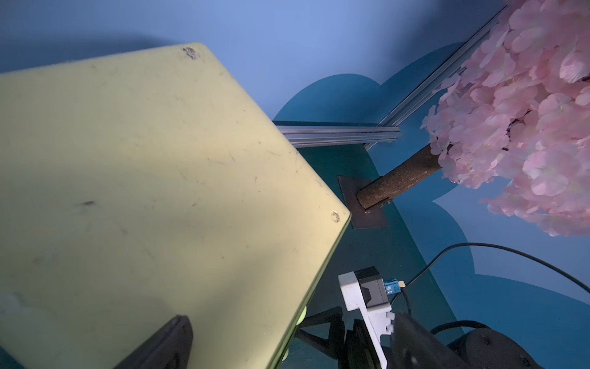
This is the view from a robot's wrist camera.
distance camera the spot at pixel (371, 120)
I need it in cm. Return JSON.
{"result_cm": 64.1}

Between the spot at pixel (293, 196) and the spot at pixel (138, 166), which is further from where the shot was taken? Return JSON.
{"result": "spot at pixel (293, 196)"}

What's the 3D distance the spot at pixel (371, 120) to the spot at pixel (163, 150)? I need it in cm. Return JSON.
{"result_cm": 63.8}

Estimate the distance that separates the spot at pixel (214, 196) and the spot at pixel (293, 196). I need it in cm. Return JSON.
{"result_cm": 6.0}

What depth does the camera see the spot at pixel (214, 196) at? I need it in cm. Return JSON.
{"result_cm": 13.1}

